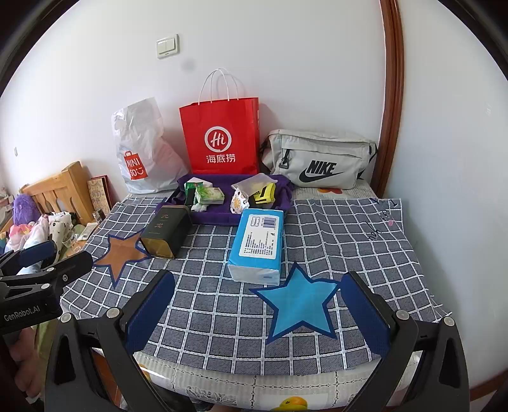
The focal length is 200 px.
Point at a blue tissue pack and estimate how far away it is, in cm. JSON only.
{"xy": [254, 258], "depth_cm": 32.9}
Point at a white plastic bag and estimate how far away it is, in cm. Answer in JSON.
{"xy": [150, 166], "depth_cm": 52.9}
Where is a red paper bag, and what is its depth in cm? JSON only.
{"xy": [221, 131], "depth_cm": 54.0}
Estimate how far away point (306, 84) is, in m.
0.538
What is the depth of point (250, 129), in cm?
53.7
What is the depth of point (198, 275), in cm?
36.8
